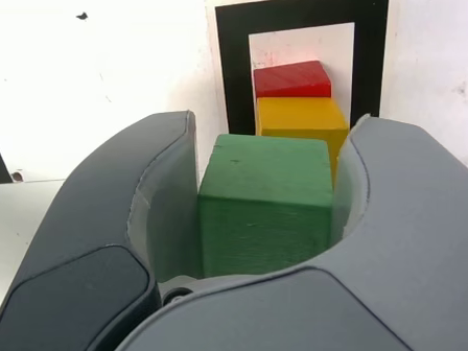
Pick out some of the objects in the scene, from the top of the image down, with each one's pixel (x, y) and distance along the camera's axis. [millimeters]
1. red block: [304, 78]; 226 mm
2. yellow block: [318, 118]; 194 mm

